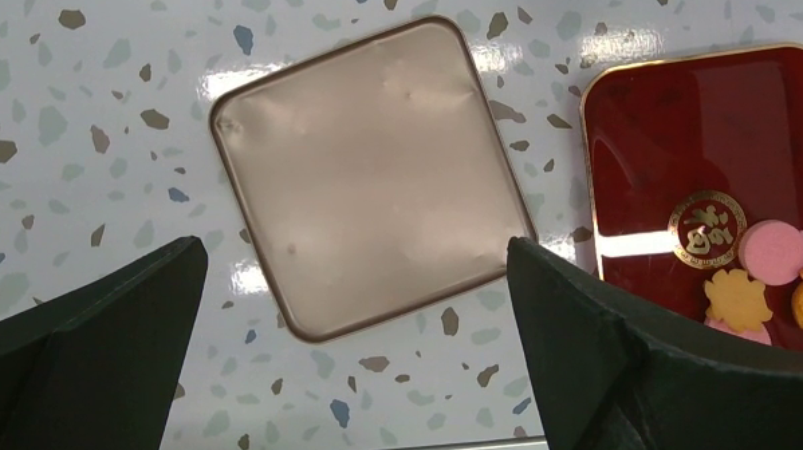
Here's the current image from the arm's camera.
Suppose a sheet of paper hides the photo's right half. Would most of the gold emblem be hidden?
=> yes
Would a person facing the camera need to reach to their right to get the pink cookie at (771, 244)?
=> no
